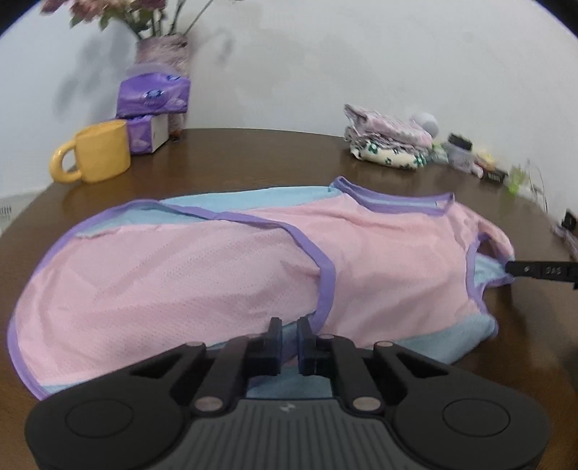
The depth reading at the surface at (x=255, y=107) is 61.3 centimeters.
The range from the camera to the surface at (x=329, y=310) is 18.7 centimeters.
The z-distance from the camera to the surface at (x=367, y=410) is 5.5 centimeters.
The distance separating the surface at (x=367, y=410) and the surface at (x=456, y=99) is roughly 91.0 centimeters.
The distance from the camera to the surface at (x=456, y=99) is 60.1 centimeters.
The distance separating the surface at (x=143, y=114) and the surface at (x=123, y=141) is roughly 9.2 centimeters.
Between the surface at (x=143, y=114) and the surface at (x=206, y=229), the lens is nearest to the surface at (x=206, y=229).
